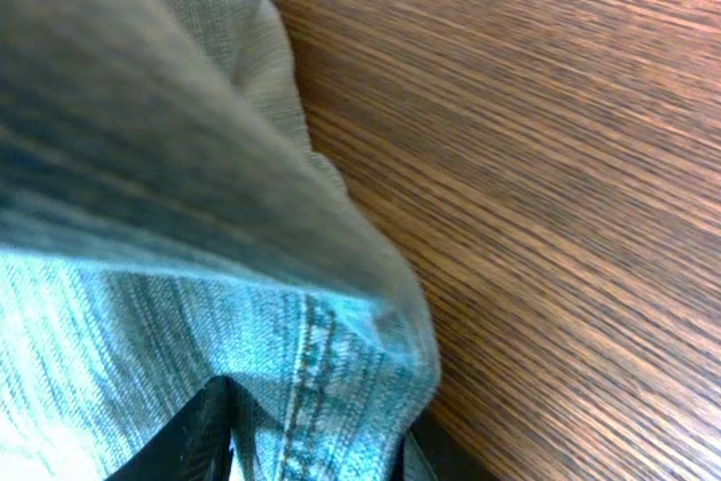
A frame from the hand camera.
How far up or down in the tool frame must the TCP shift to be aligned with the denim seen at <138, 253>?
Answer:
up: 0.026 m
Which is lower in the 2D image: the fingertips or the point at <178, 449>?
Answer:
the point at <178, 449>
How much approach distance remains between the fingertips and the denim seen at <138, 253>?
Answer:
about 0.018 m
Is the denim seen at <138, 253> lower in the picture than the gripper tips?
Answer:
no
